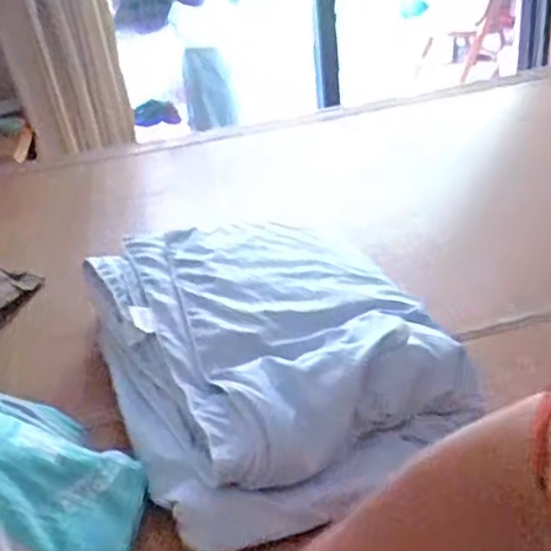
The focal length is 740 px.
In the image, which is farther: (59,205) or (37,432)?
(59,205)

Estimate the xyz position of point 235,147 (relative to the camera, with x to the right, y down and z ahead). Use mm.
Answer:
(-91, -286, 1650)

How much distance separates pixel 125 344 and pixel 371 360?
309 mm

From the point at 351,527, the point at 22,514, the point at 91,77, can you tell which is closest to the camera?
the point at 351,527

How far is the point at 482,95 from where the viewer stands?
1594mm

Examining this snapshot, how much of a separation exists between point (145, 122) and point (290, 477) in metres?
1.82

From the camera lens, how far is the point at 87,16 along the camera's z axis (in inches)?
71.71

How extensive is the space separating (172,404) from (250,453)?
0.14m

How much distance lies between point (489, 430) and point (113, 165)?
1.31m

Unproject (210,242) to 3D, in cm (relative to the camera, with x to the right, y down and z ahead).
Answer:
(-8.5, -4.3, 96.2)

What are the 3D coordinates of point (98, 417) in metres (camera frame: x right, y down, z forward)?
(-0.212, 0.171, 0.889)

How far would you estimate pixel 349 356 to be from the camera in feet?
2.39

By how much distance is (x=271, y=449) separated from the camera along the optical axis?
0.69 meters

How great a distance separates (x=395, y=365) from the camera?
73.0cm

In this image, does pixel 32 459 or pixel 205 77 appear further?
pixel 205 77

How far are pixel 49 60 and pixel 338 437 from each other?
1.41 m

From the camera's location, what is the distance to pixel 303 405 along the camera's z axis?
2.318ft

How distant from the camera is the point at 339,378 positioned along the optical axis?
2.342 feet

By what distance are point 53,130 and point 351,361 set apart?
136.6 centimetres

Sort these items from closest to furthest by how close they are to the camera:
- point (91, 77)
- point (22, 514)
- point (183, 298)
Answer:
1. point (22, 514)
2. point (183, 298)
3. point (91, 77)

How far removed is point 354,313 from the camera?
2.651 ft

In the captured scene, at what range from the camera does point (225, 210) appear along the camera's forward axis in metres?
1.83

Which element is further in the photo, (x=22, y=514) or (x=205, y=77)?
(x=205, y=77)
